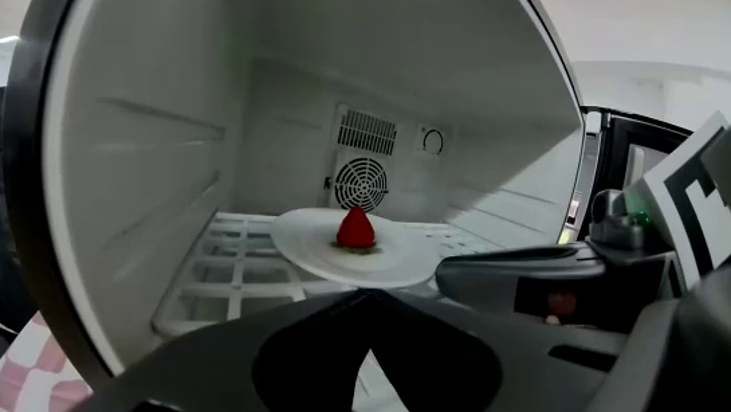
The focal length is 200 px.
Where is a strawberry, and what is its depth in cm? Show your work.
Position in the image: (357, 232)
Edges: (356, 207), (356, 247)
Span in the image = 247 - 207 = 40 px
Physical span ≈ 3.5 cm
Distance = focal length * physical span / span in the image = 200 * 3.5 / 40 = 17.5 cm
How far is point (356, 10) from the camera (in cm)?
10.6
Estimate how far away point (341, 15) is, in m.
0.113
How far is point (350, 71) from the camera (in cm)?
20.4
